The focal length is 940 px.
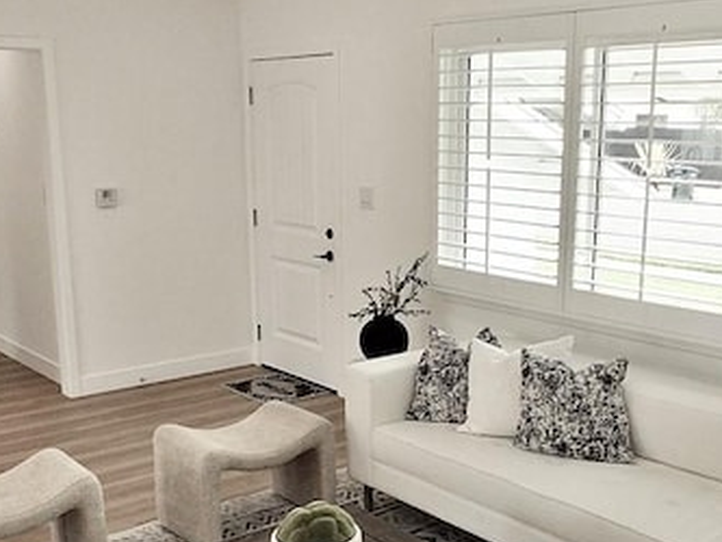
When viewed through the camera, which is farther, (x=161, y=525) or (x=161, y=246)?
(x=161, y=246)

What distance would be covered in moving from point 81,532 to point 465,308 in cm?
227

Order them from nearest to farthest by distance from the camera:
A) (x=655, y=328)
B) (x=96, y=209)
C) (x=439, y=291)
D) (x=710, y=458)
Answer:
(x=710, y=458) → (x=655, y=328) → (x=439, y=291) → (x=96, y=209)

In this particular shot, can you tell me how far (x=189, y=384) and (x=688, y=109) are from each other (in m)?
3.70

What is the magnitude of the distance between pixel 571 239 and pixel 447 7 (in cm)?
138

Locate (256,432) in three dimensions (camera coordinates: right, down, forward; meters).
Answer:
(-0.43, 0.68, 3.93)

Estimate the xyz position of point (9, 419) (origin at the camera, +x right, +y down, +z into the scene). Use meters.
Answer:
(-2.00, 0.86, 5.47)

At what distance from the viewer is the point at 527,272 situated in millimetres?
4458

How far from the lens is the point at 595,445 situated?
3.43m

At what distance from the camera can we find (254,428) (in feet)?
13.1

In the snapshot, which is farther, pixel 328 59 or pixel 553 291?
pixel 328 59

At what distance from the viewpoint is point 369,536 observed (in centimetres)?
285

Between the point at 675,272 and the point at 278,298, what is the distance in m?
3.16

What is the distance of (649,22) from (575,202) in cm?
82

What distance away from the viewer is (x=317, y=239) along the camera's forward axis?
19.2ft

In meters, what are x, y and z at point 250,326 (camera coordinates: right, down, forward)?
(-0.77, 0.39, 6.63)

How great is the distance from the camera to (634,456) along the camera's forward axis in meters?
3.45

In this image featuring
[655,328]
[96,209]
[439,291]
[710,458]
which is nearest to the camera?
[710,458]

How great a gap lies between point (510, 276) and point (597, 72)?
1054mm

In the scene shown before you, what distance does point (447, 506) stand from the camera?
140 inches

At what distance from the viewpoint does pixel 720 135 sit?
3587mm

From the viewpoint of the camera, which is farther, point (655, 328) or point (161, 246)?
point (161, 246)

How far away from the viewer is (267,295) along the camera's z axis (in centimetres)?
645
